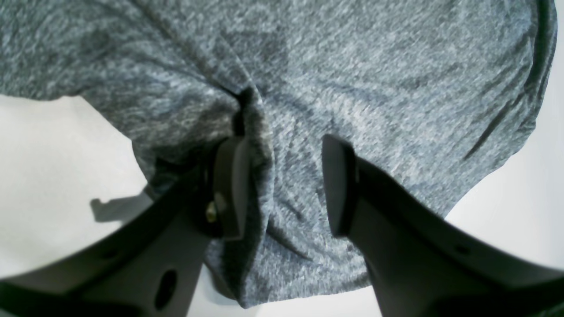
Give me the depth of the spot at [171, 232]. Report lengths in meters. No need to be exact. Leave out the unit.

0.07

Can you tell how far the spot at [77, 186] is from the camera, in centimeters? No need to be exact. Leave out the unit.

12

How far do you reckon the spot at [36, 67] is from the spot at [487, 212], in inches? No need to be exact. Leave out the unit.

14

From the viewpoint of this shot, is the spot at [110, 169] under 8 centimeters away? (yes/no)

No.

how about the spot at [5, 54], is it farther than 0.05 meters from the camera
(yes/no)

Yes.

